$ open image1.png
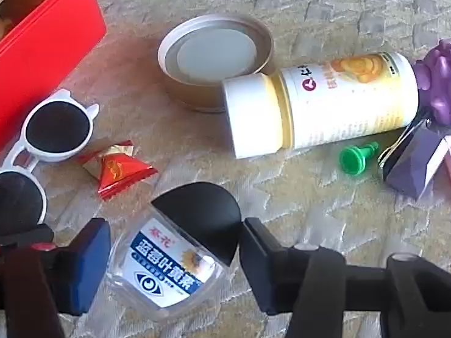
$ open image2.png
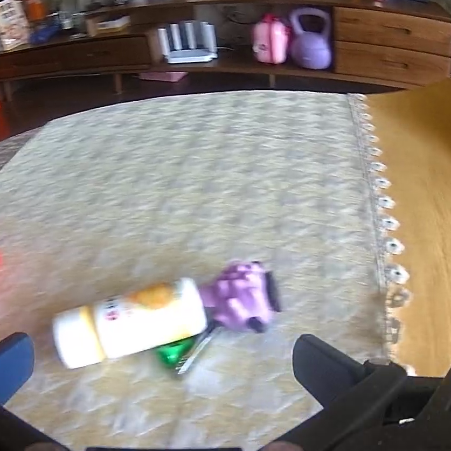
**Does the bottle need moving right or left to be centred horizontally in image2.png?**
right

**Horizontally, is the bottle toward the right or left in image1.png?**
right

